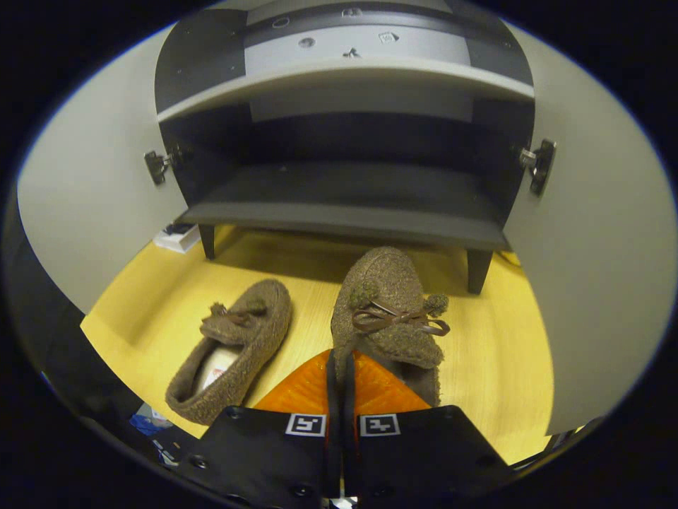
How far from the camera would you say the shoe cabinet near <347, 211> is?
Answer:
The photo places the shoe cabinet near <347, 211> at a depth of 10.5 inches.
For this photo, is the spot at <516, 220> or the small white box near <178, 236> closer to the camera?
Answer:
Of the spot at <516, 220> and the small white box near <178, 236>, the shallower in depth is the spot at <516, 220>.
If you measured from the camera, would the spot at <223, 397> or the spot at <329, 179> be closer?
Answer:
For the spot at <223, 397> versus the spot at <329, 179>, closer to the camera is the spot at <223, 397>.
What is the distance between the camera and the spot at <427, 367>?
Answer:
From the lens, the spot at <427, 367> is about 4.5 inches away.
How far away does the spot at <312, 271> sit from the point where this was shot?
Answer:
In camera coordinates, the spot at <312, 271> has a depth of 14.4 inches.
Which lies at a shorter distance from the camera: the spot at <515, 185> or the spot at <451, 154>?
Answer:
Between the spot at <515, 185> and the spot at <451, 154>, the one closer to the camera is the spot at <515, 185>.
